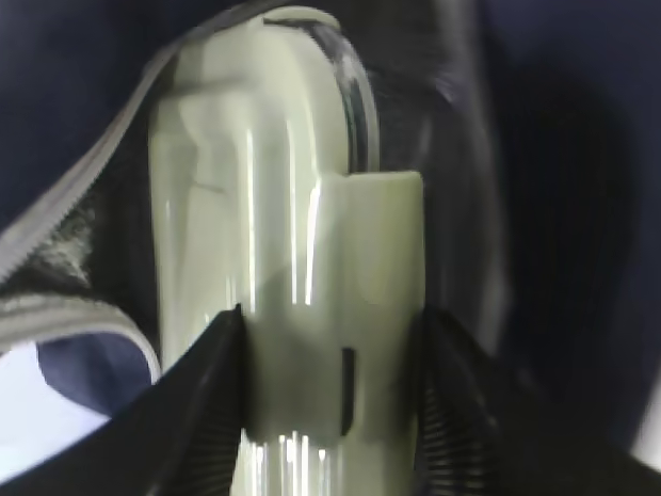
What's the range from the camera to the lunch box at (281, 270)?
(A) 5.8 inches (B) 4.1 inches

(B)

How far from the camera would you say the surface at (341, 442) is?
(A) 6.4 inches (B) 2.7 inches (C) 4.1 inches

(C)

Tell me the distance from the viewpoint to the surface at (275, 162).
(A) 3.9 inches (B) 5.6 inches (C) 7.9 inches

(A)

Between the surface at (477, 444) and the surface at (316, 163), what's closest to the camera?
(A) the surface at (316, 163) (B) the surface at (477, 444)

(B)

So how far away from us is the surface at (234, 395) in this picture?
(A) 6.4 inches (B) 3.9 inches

(B)

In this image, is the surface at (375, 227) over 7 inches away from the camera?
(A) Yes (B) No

(B)

